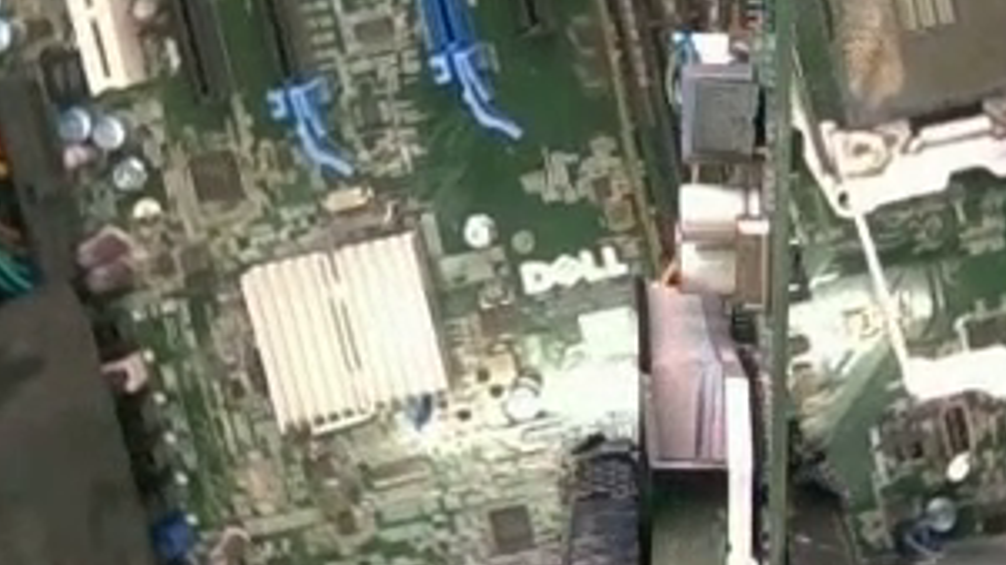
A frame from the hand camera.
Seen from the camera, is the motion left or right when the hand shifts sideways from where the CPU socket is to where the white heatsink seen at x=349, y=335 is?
left

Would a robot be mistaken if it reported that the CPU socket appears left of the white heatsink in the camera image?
yes

